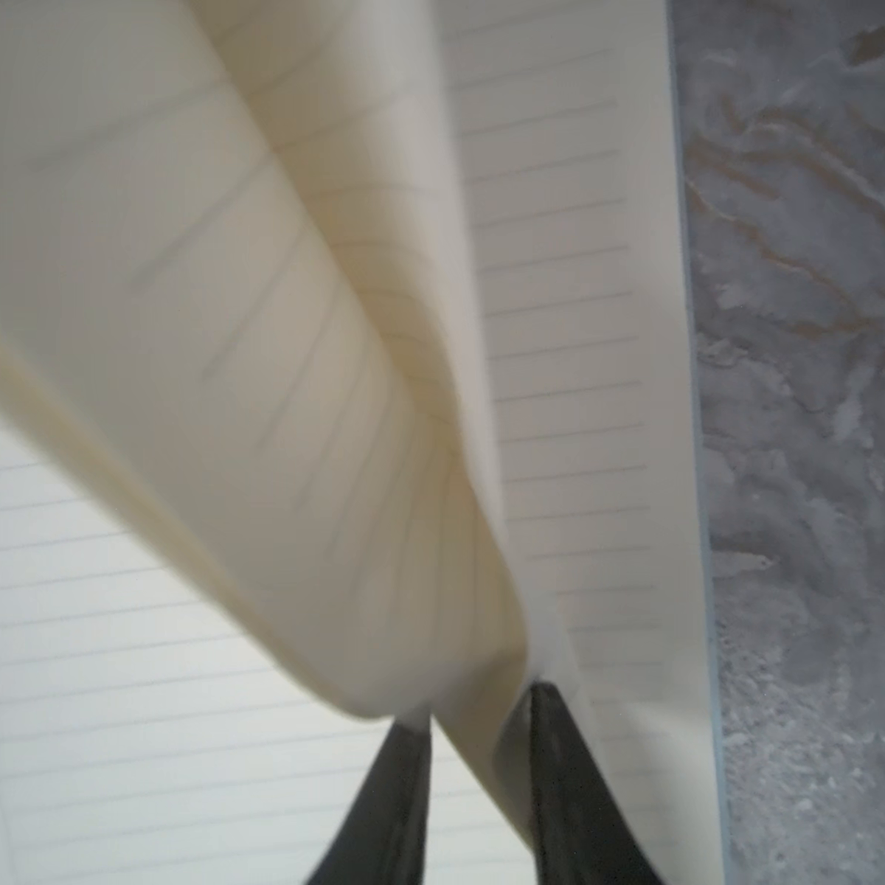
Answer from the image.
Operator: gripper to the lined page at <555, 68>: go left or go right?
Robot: From what I can see, right.
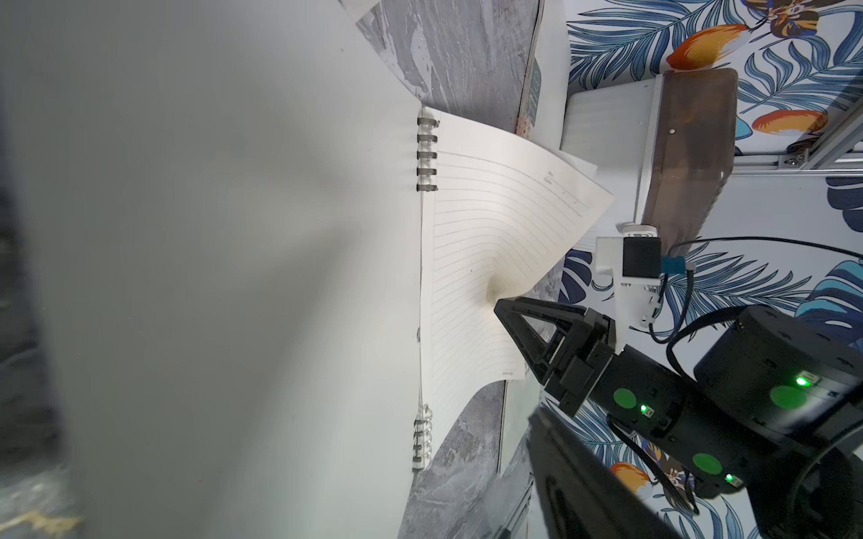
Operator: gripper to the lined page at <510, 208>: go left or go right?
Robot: From what I can see, right.
